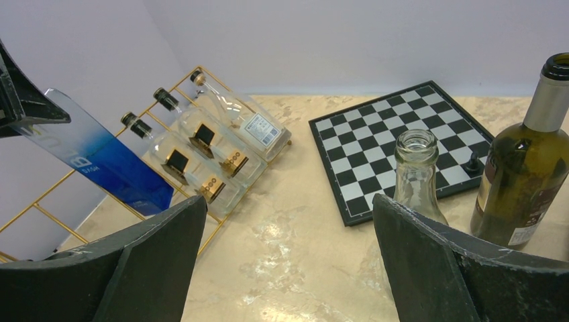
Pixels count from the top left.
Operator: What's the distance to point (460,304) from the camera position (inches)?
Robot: 2.8 in, roughly.
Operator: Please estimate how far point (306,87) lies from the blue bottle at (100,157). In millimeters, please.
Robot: Close to 580 mm.
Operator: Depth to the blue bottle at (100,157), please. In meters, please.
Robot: Roughly 0.446 m.
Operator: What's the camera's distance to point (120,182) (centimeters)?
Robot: 49.5 cm or so.
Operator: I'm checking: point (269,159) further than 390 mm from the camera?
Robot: yep
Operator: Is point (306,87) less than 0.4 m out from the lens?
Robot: nope
